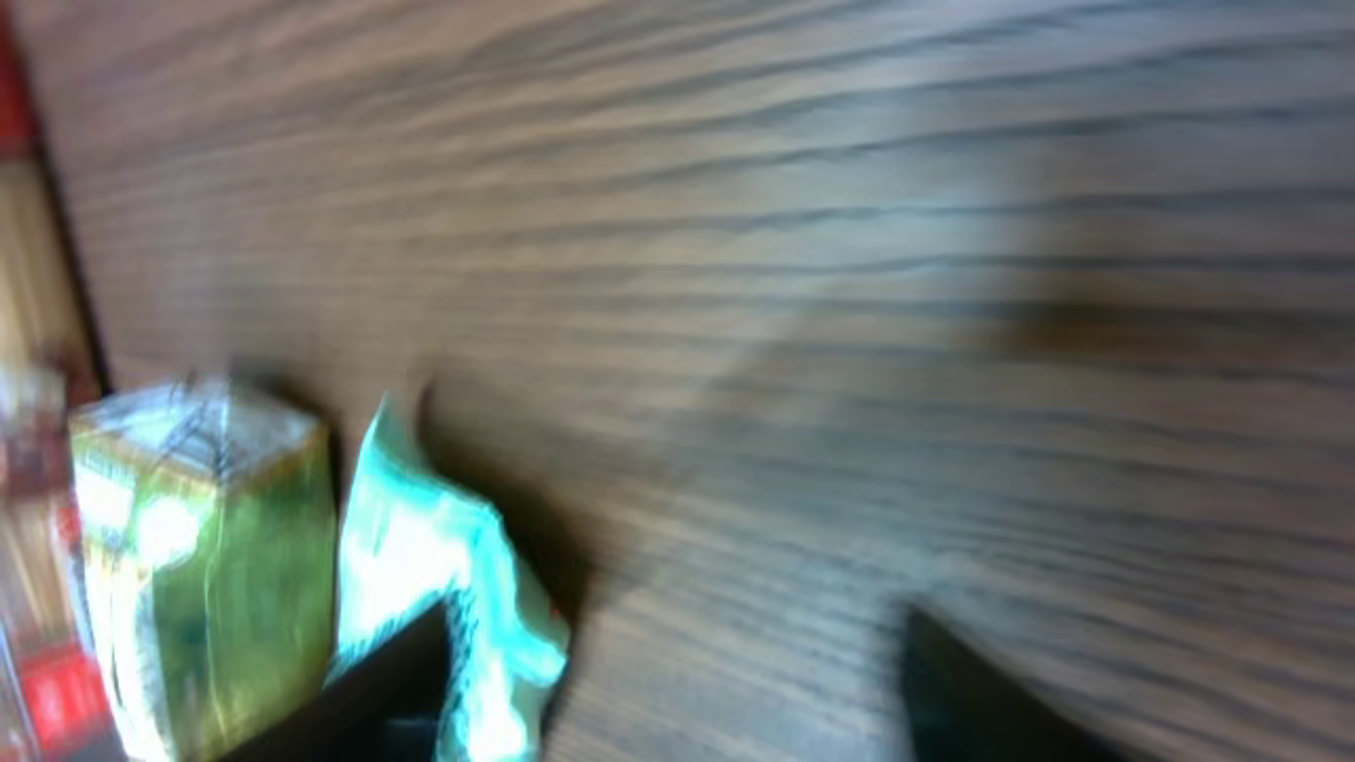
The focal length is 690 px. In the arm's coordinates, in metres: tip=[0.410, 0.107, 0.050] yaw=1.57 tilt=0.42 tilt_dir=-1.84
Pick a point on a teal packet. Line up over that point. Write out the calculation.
Teal packet: pixel (426, 549)
Going straight down, the gripper lands at: (786, 455)
Gap right in the picture ≈ -0.082 m
Gap up in the picture ≈ -0.030 m
Picture right, in the arm's axes = (cos(yaw), sin(yaw)) = (cos(1.57), sin(1.57)) = (0.001, 1.000)
Picture up, in the arm's axes = (-sin(yaw), cos(yaw)) = (-1.000, 0.001)
Move = gap right × picture right + gap up × picture up = -0.082 × (0.001, 1.000) + (-0.030) × (-1.000, 0.001) = (0.030, -0.082) m
Target = tip + move = (0.410, 0.107) + (0.030, -0.082) = (0.440, 0.025) m
Length of the move = √(0.030² + (-0.082)²) = 0.087 m
Lined up already (within 0.02 m)? 0.087 ≥ 0.02, so no
